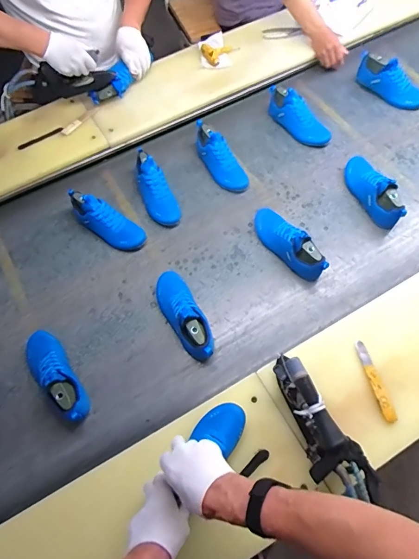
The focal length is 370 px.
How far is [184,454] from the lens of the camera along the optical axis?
564mm

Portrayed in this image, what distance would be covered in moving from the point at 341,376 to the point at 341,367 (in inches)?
0.76

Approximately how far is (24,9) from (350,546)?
5.097 ft

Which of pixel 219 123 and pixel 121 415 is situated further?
pixel 219 123

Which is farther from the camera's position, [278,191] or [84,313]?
[278,191]

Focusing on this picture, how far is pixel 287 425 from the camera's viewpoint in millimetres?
729

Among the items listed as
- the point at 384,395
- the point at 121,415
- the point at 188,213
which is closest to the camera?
the point at 384,395

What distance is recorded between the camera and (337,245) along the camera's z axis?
954 mm

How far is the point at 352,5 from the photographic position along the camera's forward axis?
1.35 metres

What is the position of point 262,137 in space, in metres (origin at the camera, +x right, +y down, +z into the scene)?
(0.163, -0.440, 1.144)

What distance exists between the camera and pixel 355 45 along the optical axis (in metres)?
1.27

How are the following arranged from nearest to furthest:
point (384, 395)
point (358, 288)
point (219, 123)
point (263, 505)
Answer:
point (263, 505), point (384, 395), point (358, 288), point (219, 123)

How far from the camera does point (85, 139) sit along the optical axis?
1.08 meters

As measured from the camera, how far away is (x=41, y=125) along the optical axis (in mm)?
1109

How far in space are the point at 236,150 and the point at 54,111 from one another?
1.866 ft

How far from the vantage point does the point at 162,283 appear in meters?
0.91

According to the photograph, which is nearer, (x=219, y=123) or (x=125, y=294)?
(x=125, y=294)

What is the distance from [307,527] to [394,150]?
1052mm

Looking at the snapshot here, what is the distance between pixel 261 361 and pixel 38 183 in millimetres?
792

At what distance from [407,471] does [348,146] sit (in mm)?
1170

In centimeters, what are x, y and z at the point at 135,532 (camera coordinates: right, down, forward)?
(-11.6, 39.8, 58.1)

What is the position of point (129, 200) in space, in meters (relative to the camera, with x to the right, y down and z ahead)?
(-0.230, -0.224, 1.054)

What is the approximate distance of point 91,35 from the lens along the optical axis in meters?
1.16
